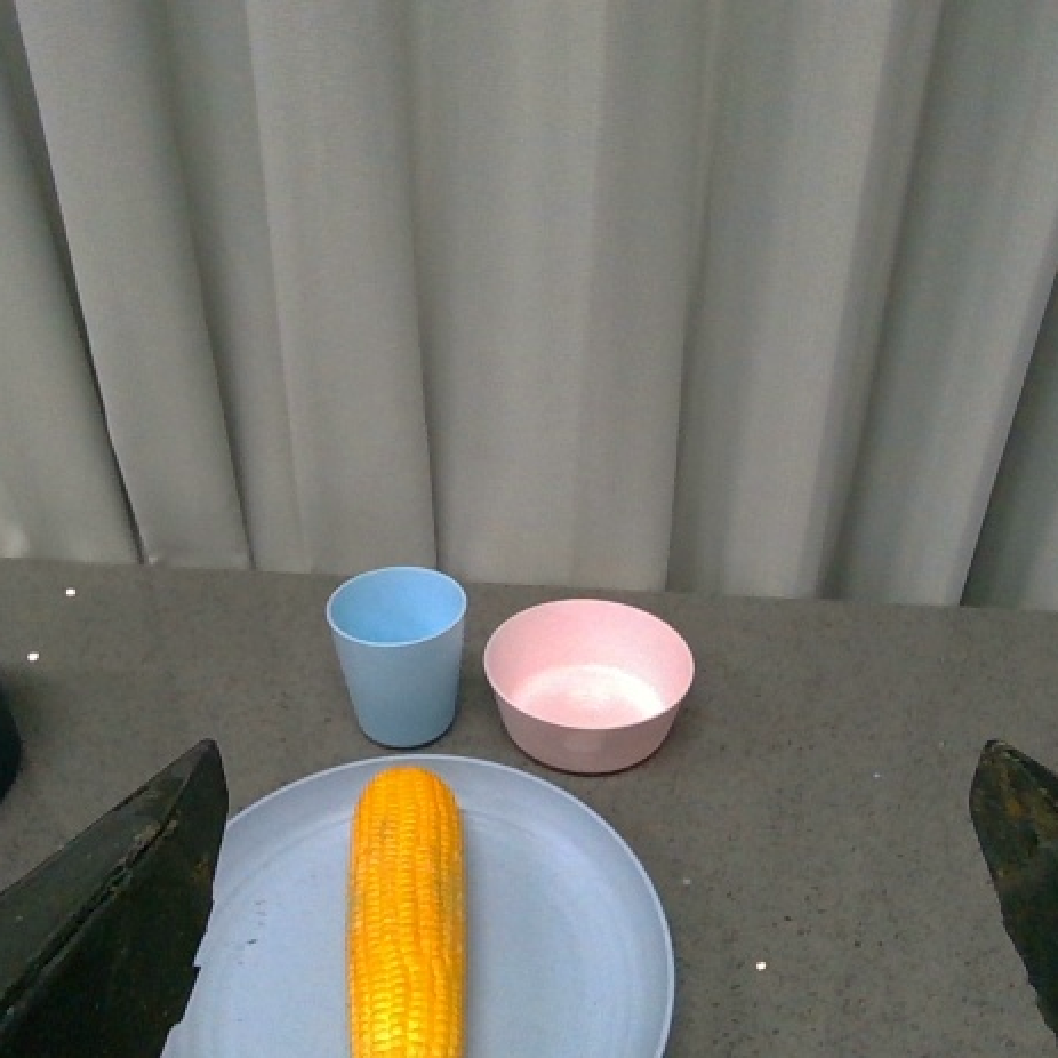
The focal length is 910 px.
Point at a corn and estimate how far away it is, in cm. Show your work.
Location: (405, 890)
Endpoints: (348, 931), (465, 931)
Apparent size = 465 - 348 = 117 px
True size ≈ 4.8 cm
Depth = focal length · true size / apparent size = 910 · 4.8 / 117 = 37.3 cm
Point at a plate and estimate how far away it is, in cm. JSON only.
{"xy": [567, 1011], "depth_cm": 37.7}
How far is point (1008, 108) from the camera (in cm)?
50.7
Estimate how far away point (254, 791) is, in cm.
50.0
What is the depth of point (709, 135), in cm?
53.9
